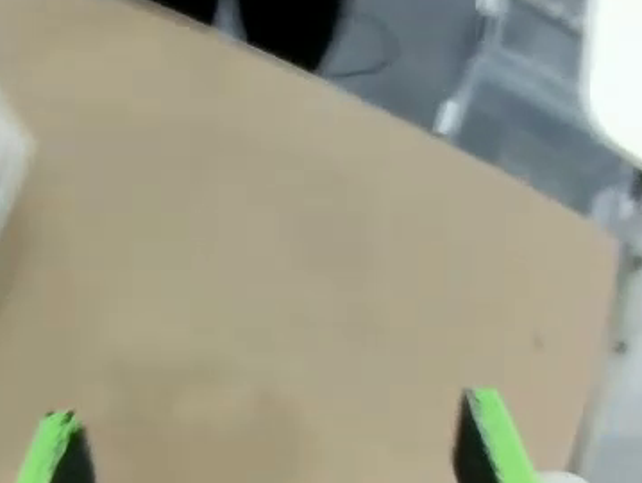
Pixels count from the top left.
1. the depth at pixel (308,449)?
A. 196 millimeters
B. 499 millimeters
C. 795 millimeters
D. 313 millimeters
B. 499 millimeters
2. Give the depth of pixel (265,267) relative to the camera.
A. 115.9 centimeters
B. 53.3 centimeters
B. 53.3 centimeters
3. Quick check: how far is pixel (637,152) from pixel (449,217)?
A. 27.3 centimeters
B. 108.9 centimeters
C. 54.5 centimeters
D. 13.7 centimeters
A. 27.3 centimeters
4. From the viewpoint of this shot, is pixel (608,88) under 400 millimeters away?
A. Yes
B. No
B. No
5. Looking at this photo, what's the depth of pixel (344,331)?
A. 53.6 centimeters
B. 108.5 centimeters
A. 53.6 centimeters
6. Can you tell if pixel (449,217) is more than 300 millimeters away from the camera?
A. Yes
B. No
A. Yes
